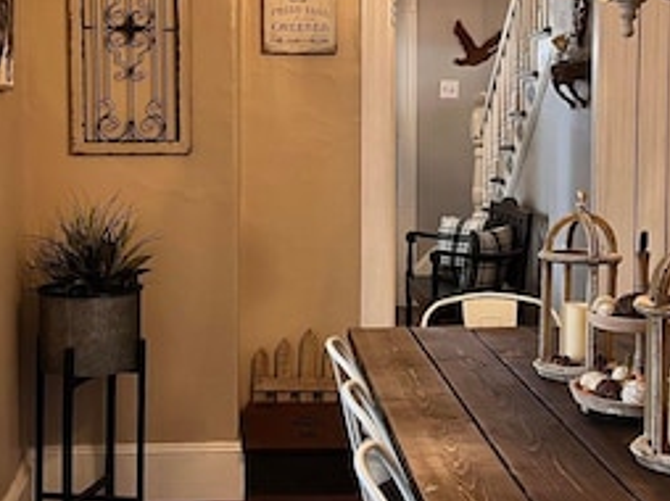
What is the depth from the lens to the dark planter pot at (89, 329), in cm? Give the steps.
Opposite edges: (37, 334), (141, 334)
True size across the line of sight ≈ 33.1 cm
Size in pixels = 141 − 37 = 104 px
Focal length ≈ 1160 px
Distance from the camera = focal length × true size ÷ size in pixels = 1160 × 33.1 ÷ 104 = 369.2 cm
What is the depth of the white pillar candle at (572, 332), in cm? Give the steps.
Opposite edges: (575, 300), (572, 363)
True size across the line of sight ≈ 14.5 cm
Size in pixels = √((575 − 572)² + (363 − 300)²) = 63 px
Distance from the camera = focal length × true size ÷ size in pixels = 1160 × 14.5 ÷ 63 = 267.0 cm
